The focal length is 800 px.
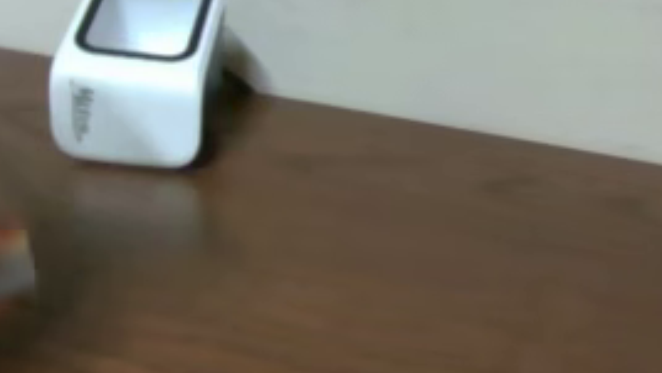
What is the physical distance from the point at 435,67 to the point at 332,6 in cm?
8.6

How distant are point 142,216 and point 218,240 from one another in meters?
0.047

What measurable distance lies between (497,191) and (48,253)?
26.7 centimetres

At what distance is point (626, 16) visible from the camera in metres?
0.541

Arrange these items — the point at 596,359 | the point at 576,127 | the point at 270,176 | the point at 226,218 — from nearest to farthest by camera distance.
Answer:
1. the point at 596,359
2. the point at 226,218
3. the point at 270,176
4. the point at 576,127

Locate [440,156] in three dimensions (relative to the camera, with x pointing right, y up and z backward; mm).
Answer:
(78, 20, -557)

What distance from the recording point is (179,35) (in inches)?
20.60

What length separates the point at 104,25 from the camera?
0.523 m

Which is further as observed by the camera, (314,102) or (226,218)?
(314,102)

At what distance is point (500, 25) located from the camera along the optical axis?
56.5cm

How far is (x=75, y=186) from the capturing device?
488mm

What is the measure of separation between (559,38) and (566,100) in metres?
0.046

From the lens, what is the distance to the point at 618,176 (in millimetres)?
550

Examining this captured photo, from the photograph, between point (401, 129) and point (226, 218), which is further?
point (401, 129)

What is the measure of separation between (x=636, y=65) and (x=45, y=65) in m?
0.433

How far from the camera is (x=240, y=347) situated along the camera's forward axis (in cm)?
37.0

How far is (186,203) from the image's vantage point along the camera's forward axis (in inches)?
18.86

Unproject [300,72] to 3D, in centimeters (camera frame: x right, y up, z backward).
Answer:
(-2.0, 8.4, -61.7)

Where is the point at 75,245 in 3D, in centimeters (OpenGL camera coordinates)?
(-12.8, -3.1, -43.4)

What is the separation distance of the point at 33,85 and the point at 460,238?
1.081 ft

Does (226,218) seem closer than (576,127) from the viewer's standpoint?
Yes

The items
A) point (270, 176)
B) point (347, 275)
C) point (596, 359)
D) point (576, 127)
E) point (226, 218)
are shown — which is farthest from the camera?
point (576, 127)

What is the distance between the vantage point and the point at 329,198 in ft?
1.618
